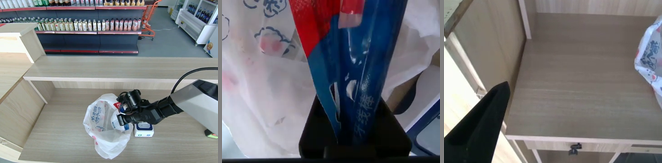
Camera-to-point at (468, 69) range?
363 millimeters
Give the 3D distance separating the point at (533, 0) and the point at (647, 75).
438 millimeters
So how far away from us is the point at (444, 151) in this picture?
77 millimeters
